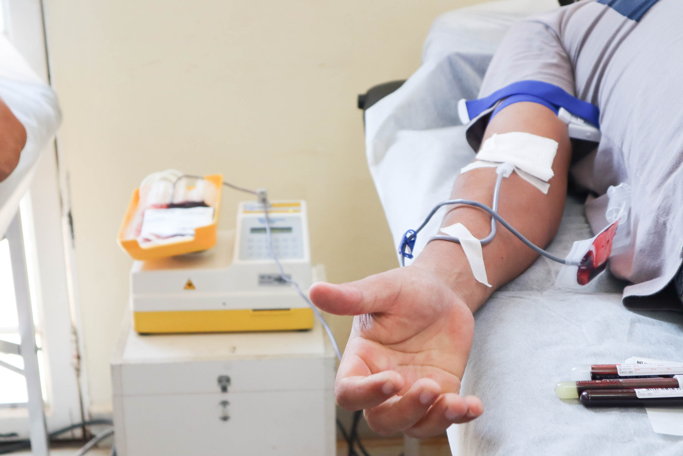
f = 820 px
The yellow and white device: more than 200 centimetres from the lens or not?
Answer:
Nope
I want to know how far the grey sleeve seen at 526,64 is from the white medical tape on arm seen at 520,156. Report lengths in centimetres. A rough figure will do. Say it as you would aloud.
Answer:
Eighteen centimetres
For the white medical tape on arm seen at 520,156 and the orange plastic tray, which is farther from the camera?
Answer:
The orange plastic tray
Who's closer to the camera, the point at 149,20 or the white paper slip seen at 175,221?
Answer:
The white paper slip seen at 175,221
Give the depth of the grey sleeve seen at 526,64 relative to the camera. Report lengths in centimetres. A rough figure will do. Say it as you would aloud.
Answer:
One hundred sixteen centimetres
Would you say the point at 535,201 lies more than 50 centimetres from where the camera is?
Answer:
Yep
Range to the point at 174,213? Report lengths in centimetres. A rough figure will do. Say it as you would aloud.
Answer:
One hundred thirty-four centimetres
